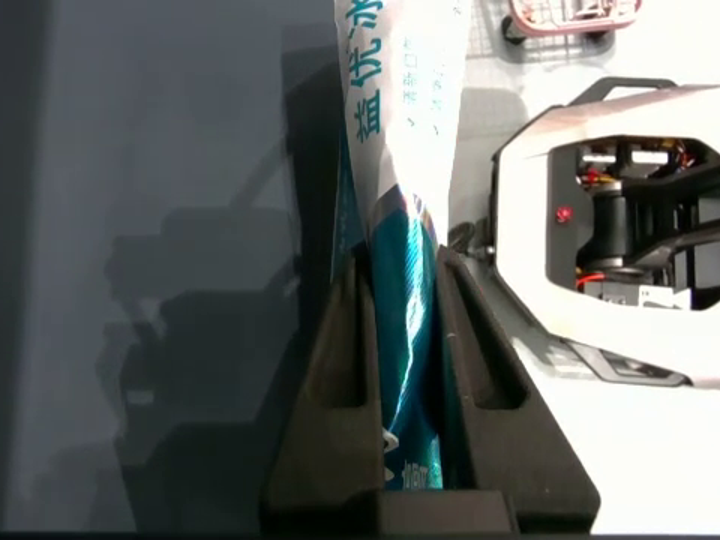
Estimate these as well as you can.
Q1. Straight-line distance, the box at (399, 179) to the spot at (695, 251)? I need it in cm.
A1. 111.6 centimetres

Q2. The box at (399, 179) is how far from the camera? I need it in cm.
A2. 10.9 centimetres

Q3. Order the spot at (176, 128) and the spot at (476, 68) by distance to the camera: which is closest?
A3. the spot at (176, 128)

